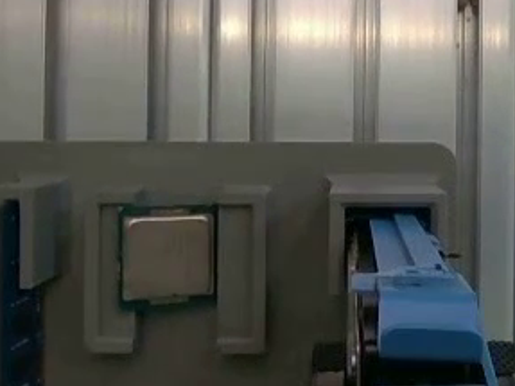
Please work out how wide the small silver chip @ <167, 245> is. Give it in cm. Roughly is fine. 3 centimeters
